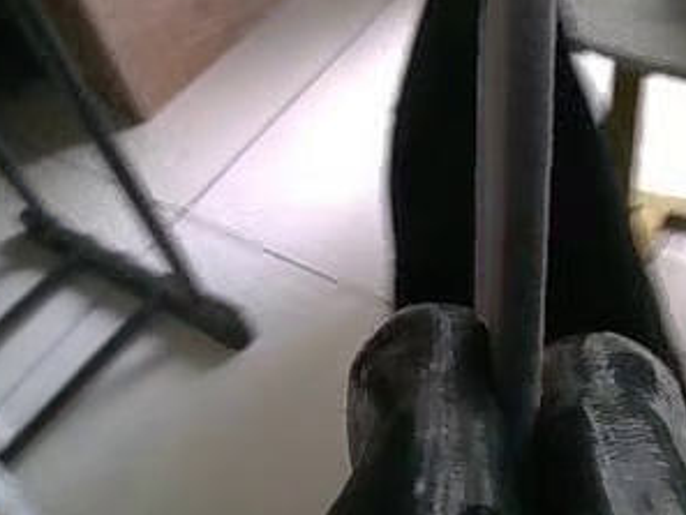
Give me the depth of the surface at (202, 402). 0.947 meters.
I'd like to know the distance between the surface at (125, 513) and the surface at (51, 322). My estimate is 0.274 meters.
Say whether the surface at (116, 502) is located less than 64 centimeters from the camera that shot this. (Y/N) N.
